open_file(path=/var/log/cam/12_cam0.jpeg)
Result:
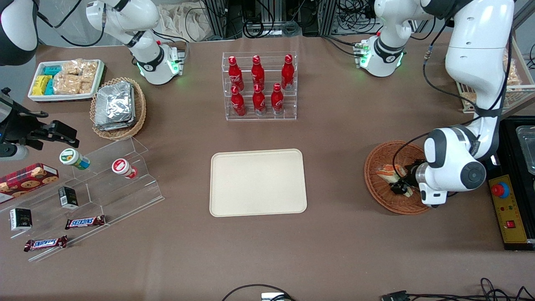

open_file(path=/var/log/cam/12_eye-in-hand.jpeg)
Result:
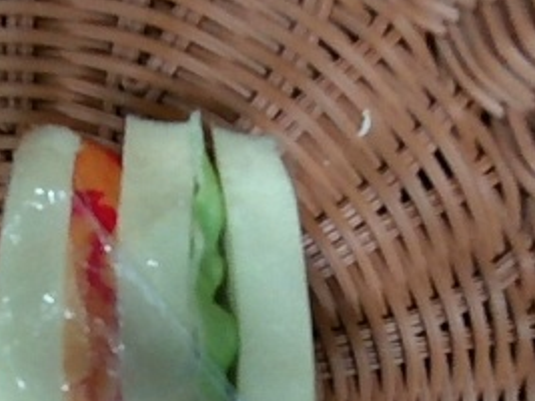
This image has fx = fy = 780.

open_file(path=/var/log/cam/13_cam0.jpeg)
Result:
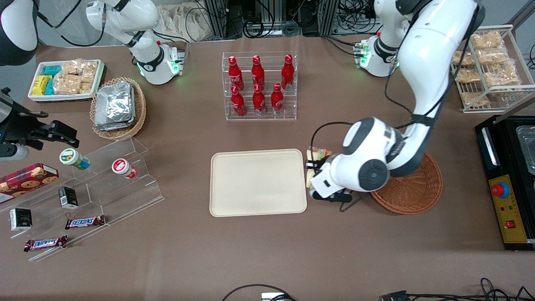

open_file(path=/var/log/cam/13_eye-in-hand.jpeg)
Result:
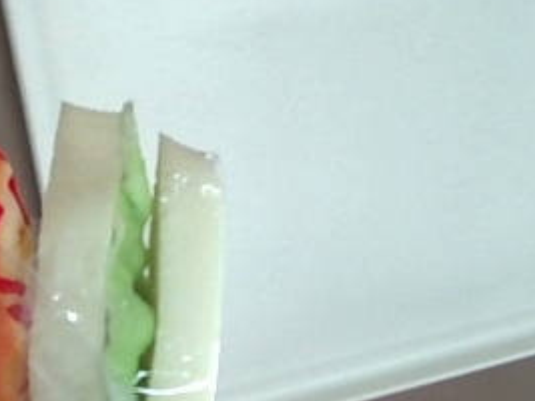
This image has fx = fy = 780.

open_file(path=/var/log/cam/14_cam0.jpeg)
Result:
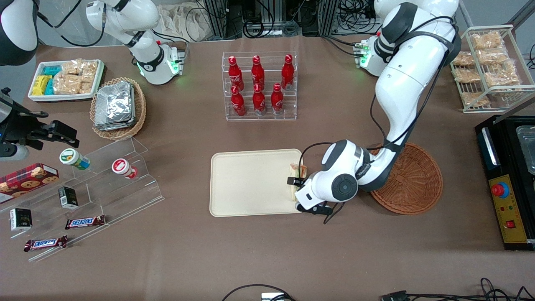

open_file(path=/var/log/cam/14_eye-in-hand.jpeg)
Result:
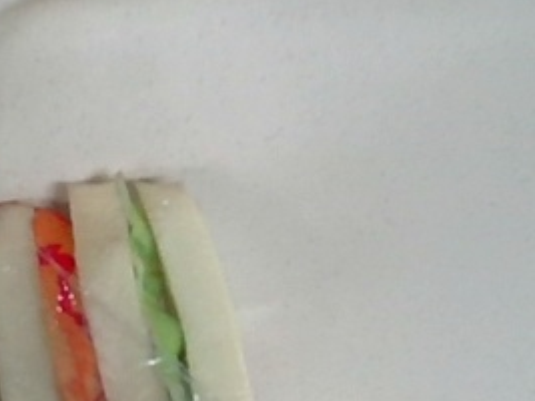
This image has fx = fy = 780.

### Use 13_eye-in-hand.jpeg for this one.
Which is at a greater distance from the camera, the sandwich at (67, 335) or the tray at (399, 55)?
the tray

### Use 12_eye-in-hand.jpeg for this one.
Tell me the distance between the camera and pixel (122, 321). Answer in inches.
4.4 in

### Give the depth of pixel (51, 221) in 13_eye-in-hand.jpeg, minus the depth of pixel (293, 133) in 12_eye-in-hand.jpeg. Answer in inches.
-1.2 in

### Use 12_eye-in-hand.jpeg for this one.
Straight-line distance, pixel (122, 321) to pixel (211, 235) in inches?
0.8 in

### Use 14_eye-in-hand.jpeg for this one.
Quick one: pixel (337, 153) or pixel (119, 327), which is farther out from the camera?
pixel (337, 153)

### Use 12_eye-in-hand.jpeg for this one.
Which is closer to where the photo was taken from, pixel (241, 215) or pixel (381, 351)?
pixel (241, 215)

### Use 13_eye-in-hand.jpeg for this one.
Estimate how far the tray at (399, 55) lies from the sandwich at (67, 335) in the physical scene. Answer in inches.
9.6 in

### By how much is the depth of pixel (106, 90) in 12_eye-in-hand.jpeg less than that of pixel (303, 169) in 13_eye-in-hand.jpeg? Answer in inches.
7.2 in

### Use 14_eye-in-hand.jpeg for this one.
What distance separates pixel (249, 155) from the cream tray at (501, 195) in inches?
3.0 in

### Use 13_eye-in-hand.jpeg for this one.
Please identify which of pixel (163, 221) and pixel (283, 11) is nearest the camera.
pixel (163, 221)

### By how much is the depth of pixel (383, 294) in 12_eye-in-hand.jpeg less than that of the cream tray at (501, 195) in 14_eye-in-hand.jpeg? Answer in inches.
2.5 in

